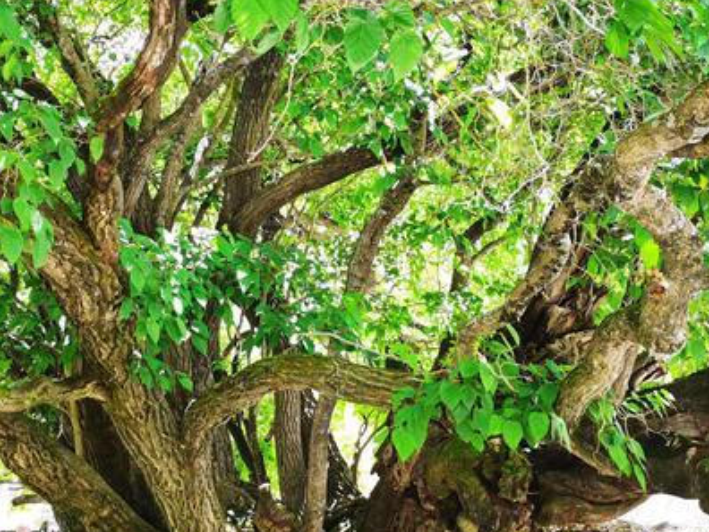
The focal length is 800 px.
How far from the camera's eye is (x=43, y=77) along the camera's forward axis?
3891 millimetres

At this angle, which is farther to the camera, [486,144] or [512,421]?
[486,144]

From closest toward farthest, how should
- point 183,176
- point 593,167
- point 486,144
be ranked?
point 593,167 < point 486,144 < point 183,176

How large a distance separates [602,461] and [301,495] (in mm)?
2006

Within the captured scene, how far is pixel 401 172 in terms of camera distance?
4.21 m

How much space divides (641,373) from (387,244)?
2.19m

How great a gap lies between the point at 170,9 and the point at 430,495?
9.54 feet

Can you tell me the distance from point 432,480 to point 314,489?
62 centimetres

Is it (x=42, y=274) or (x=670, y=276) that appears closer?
(x=670, y=276)

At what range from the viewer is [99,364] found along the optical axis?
335 centimetres

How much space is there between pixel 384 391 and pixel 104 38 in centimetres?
231

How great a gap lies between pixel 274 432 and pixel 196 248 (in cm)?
178

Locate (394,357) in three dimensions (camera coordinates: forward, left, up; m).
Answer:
(3.77, -0.18, -0.42)

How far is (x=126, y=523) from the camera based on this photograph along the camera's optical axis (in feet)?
13.2

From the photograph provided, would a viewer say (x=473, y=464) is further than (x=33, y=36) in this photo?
Yes

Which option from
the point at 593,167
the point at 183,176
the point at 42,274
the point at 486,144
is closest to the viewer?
the point at 593,167

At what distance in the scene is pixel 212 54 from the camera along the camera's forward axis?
11.2 feet

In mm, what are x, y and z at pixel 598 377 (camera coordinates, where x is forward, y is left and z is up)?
(2919, -854, -391)

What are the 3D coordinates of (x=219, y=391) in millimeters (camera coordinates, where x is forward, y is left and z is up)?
(3580, 610, -564)

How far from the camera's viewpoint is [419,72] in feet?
11.5

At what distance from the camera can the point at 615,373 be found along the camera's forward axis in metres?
2.94

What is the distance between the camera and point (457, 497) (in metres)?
4.25

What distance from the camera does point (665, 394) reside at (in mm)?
3555
